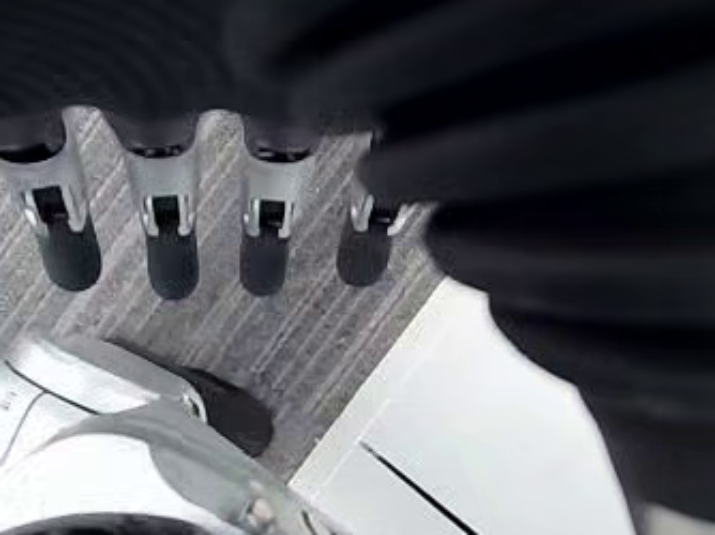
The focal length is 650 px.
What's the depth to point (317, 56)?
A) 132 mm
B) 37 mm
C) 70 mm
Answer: C)
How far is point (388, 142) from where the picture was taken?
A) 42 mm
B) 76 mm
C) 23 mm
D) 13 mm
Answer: B)
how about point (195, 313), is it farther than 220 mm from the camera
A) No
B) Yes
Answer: B)
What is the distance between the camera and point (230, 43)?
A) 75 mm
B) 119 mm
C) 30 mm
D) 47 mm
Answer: A)
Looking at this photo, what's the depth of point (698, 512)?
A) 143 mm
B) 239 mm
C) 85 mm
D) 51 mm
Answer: C)
